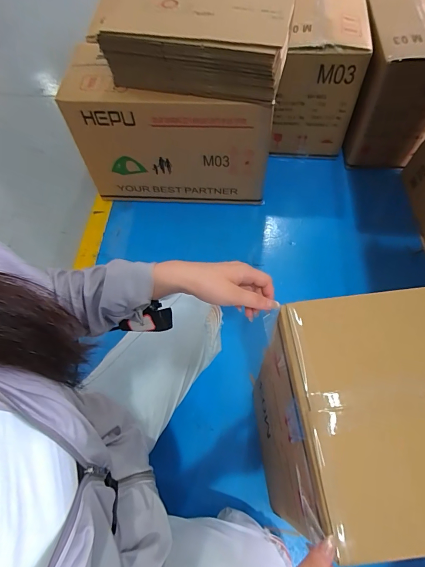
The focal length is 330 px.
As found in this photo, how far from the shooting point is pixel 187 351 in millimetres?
621

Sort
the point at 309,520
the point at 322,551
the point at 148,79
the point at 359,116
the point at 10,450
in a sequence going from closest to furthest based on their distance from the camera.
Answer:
the point at 10,450 < the point at 322,551 < the point at 309,520 < the point at 148,79 < the point at 359,116

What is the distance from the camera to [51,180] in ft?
6.011

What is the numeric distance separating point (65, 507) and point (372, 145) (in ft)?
4.232

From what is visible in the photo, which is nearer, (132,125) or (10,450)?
(10,450)

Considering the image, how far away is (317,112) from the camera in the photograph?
3.687ft

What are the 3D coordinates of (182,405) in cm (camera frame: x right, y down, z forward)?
(-8.1, 32.7, 86.4)

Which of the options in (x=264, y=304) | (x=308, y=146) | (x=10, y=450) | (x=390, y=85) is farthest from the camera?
(x=308, y=146)

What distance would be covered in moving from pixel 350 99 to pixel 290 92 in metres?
0.194

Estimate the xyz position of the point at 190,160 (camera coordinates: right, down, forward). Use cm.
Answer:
(-6.6, -37.6, 104.5)

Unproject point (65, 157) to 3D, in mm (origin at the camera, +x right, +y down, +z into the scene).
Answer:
(-762, -648, 1783)

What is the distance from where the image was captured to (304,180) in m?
1.236

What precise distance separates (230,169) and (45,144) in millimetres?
1199

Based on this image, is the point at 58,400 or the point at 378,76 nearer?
the point at 58,400

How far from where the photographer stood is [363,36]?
99.4cm

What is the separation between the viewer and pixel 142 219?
1.220 meters

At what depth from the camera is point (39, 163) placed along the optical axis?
5.919ft

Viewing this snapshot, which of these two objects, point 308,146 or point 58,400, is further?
point 308,146

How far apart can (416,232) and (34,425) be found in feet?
3.930

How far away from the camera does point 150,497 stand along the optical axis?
45.2cm

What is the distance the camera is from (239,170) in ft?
3.478

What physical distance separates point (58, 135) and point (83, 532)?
1879 millimetres

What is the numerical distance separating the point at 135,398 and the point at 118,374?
0.176 ft
